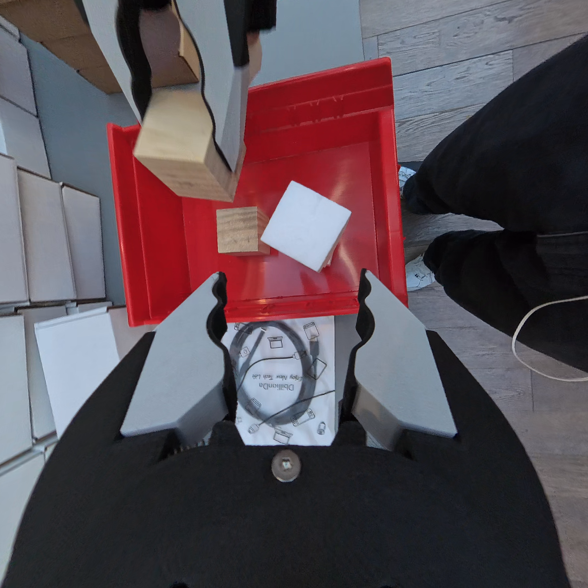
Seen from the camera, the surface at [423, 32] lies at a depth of 93 centimeters.
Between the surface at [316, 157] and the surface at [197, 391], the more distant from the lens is the surface at [316, 157].
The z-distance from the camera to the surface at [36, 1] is 24 centimeters.
